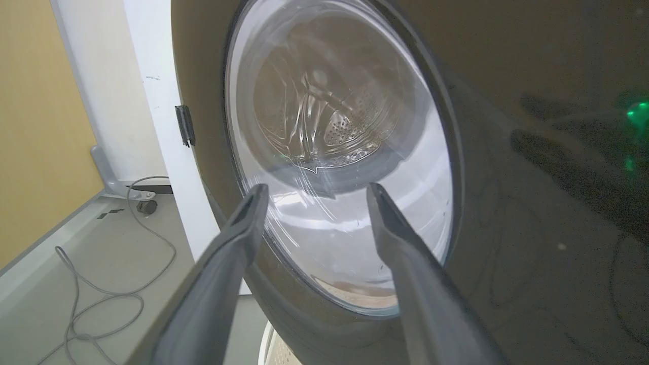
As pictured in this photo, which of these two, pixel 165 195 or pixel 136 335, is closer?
pixel 136 335

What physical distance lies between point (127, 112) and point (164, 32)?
728mm

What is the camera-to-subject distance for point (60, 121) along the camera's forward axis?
747 mm

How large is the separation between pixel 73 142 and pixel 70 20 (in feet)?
1.26

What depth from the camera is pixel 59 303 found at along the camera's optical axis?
0.61m

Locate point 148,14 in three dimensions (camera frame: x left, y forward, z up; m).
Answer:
(0.238, 0.329, 0.222)

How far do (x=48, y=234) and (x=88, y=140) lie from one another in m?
0.34

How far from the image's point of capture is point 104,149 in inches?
36.94

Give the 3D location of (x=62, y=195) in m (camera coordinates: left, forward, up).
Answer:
(0.840, 0.767, -0.064)

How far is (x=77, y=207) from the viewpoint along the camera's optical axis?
825 millimetres

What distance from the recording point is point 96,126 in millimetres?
888

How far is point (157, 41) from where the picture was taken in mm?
343

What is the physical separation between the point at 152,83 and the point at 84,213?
84.8 cm

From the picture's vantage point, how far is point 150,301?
627 millimetres

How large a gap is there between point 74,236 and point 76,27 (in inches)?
27.32

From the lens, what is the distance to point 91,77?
31.68 inches

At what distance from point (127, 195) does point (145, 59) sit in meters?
0.83

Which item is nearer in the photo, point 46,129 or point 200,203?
point 200,203

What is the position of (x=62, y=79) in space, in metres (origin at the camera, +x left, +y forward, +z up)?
(0.817, 0.737, 0.305)

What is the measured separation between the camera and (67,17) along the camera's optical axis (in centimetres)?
70.6

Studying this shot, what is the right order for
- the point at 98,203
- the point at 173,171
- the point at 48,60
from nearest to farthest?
the point at 173,171 → the point at 48,60 → the point at 98,203

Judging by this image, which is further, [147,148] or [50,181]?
[147,148]

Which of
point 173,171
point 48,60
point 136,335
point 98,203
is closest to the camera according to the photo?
point 173,171
